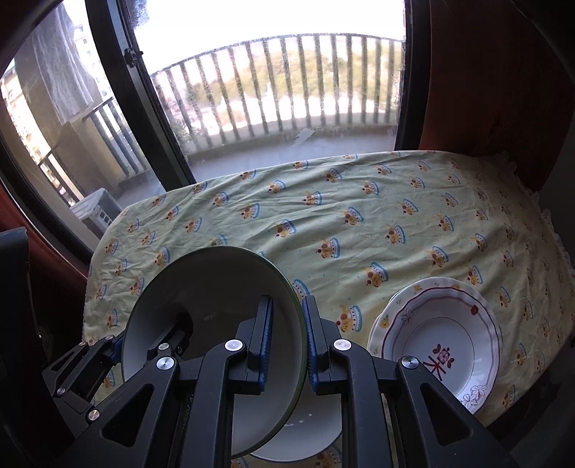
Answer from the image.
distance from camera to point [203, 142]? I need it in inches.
23.9 in
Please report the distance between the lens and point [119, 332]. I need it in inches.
11.5 in
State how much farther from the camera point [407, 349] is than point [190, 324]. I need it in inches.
3.1 in
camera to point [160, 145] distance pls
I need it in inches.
19.8 in
